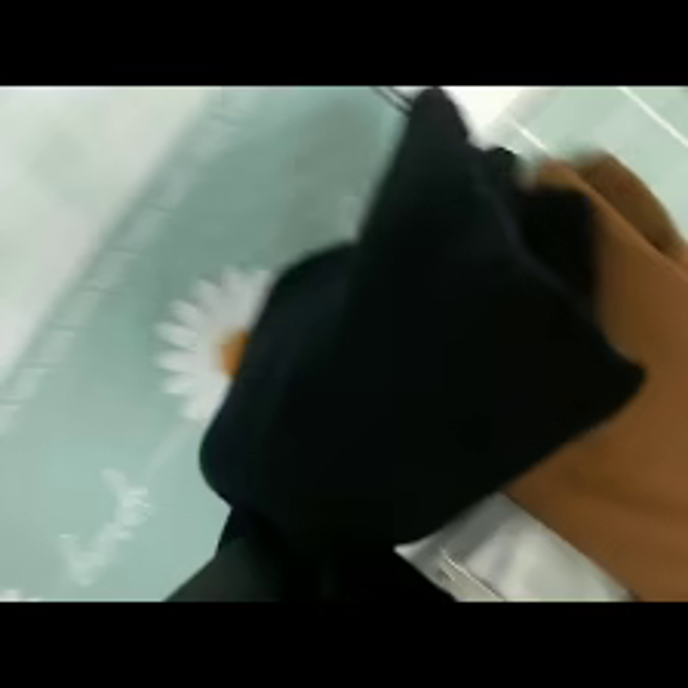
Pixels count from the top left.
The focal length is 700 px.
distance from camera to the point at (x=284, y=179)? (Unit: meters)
Roughly 0.472 m.
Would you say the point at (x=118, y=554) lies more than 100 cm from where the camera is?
No.
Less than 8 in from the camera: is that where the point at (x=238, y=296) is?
No.
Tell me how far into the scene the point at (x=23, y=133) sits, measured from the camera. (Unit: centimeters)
I'd say 50.3 cm.
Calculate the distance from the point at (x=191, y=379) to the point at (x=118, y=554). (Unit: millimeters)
Around 154 mm.
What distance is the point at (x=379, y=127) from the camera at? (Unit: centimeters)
Depth: 45.5 cm.
